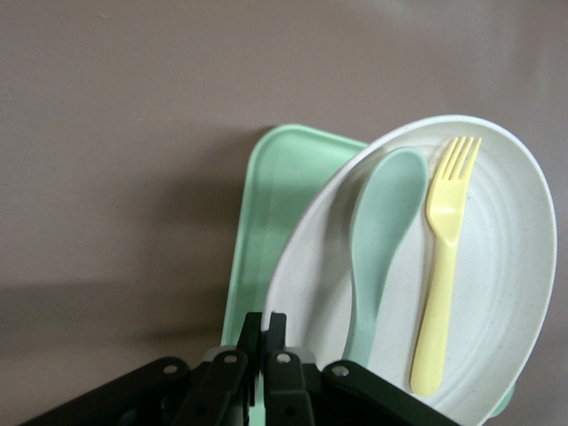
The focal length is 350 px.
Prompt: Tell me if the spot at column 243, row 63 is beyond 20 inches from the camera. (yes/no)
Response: no

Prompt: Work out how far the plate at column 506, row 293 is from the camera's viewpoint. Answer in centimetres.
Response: 23.2 centimetres

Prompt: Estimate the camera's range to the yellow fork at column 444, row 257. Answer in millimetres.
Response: 212 millimetres

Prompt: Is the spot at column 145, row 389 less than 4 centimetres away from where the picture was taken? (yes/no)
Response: no

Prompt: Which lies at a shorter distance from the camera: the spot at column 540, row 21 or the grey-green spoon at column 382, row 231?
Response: the grey-green spoon at column 382, row 231

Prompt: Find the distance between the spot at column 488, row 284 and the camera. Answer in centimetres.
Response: 23.4 centimetres

